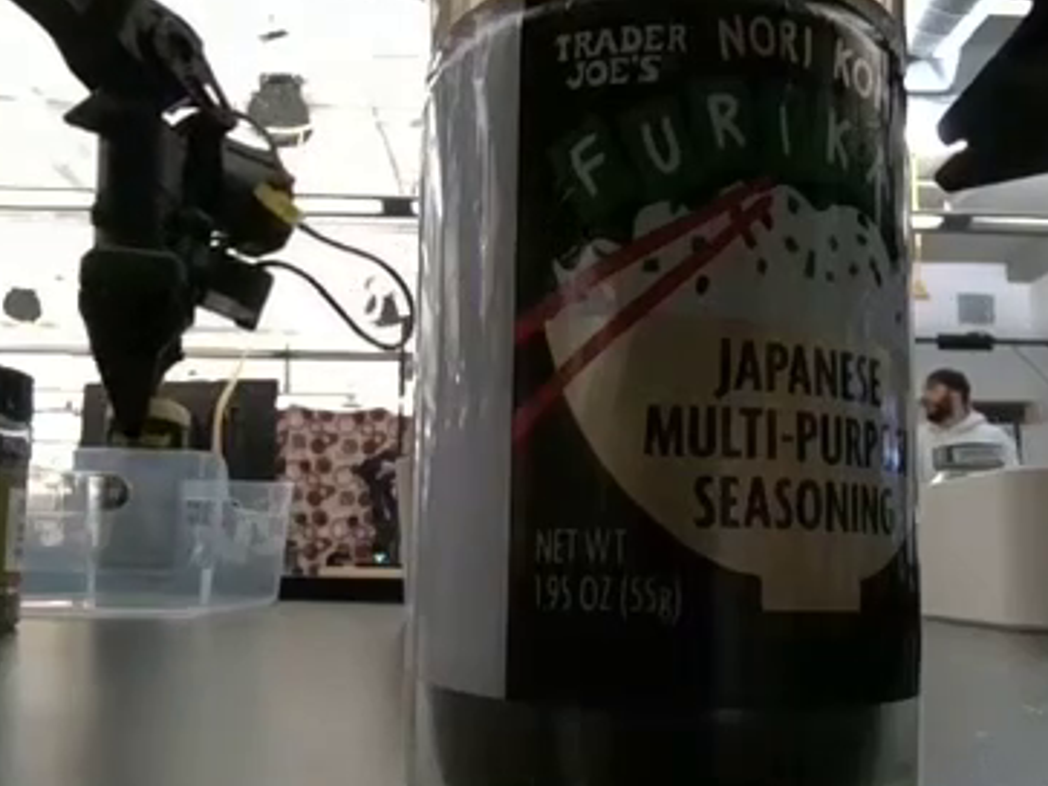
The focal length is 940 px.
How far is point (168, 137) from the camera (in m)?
0.609
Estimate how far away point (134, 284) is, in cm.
52.2
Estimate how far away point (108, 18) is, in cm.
58.2
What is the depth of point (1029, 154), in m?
0.417
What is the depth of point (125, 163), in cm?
59.3
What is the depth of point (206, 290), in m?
0.609
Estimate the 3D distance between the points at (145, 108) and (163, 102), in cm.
1.6
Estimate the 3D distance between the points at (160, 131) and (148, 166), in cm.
2.6
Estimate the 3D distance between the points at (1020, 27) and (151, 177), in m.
0.489
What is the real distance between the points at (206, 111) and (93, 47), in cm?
7.3
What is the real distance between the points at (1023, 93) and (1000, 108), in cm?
0.9
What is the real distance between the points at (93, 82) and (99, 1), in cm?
5.3
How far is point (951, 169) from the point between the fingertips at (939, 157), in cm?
1.9
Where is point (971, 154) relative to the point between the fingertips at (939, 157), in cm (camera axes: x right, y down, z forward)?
2.0, -0.6, 1.4
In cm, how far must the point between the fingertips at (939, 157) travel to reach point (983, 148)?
3.0
